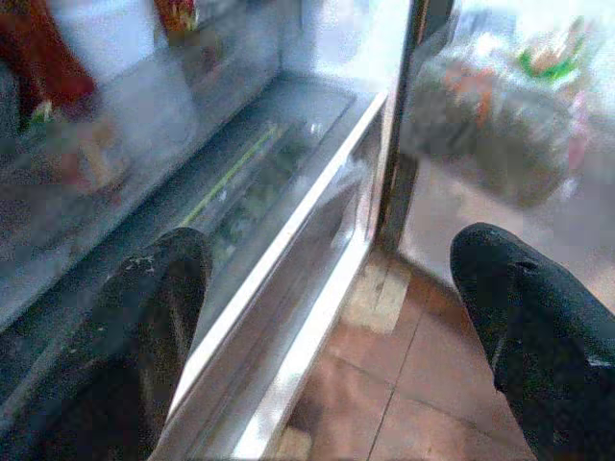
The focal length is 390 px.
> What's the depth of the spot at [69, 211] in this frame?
11.0 inches
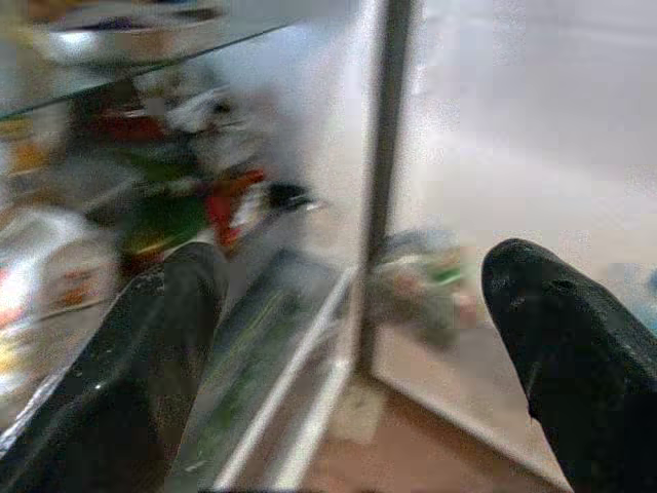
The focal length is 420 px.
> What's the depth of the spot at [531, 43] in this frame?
16.3 inches
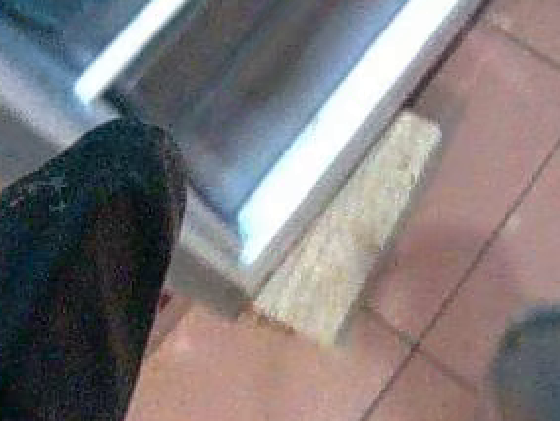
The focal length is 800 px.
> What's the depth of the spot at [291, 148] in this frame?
23.5 inches
